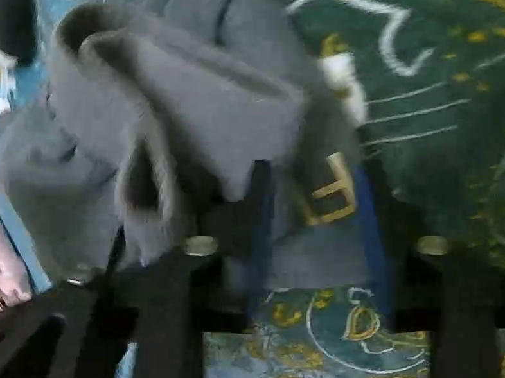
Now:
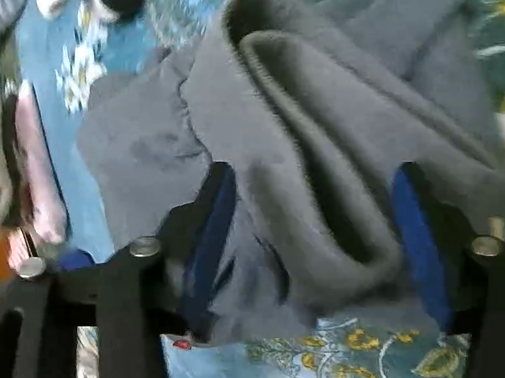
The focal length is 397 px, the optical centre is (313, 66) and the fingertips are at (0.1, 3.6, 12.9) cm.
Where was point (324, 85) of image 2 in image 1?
[157, 69]
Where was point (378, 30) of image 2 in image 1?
[186, 7]
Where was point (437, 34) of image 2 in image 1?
out of view
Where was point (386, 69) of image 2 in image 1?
[198, 39]
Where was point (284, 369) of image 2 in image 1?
[238, 365]
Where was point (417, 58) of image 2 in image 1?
[219, 22]
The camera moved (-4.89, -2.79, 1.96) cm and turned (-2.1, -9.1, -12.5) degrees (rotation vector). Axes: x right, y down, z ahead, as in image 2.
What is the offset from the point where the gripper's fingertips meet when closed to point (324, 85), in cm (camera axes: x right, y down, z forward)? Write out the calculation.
In image 1: (157, 69)
Lens distortion: too large to triangulate
Depth ~ 15.1 cm
Right of the camera = (x - centre x) * depth / focal length = (324 - 313) * 15.1 / 397 = 0.4 cm
Down from the camera = (y - centre y) * depth / focal length = (85 - 66) * 15.1 / 397 = 0.7 cm
From the fingertips = (right, down, depth) - fingertips = (0.4, 0.7, 15.1) - (0.1, 3.6, 12.9) = (0.3, -2.9, 2.2) cm
If I closed now, would that point be between the fingertips? no
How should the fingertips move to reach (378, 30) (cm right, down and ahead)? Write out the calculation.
In image 1: (186, 7)
Lens distortion: small
With the camera's turn undone = (186, 7) rotated by (2.1, 9.1, 12.5) degrees = (268, -24)
Shift in x = 268 - 378 = -110 px
Pixels from centre = 268 - 313 = -45 px
Depth = (focal length * move right - pixels from centre * move ahead) / shift = (397 * (-4.89) - (-45) * 1.96) / (-110) = (-1941.33 - (-88.2)) / (-110) = -1853.13 / (-110) = 16.8 cm
Right of the camera = (x - centre x) * depth / focal length = (378 - 313) * 16.8 / 397 = 2.8 cm
Down from the camera = (y - centre y) * depth / focal length = (30 - 66) * 16.8 / 397 = -1.5 cm
From the fingertips = (right, down, depth) - fingertips = (2.8, -1.5, 16.8) - (0.1, 3.6, 12.9) = (2.7, -5.1, 3.9) cm
If I closed now, would that point be between the fingertips? no
